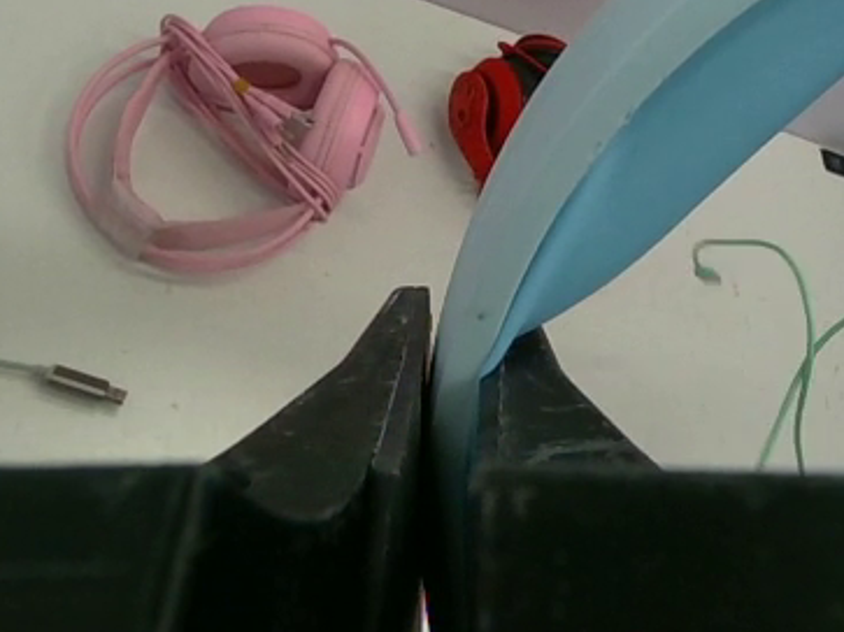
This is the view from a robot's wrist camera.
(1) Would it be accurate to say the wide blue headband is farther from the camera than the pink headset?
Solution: no
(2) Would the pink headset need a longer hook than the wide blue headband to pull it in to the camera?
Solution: yes
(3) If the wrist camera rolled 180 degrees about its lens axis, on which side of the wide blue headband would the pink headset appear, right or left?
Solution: right
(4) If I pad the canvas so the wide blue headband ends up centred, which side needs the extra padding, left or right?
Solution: right
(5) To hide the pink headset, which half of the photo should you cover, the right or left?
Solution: left
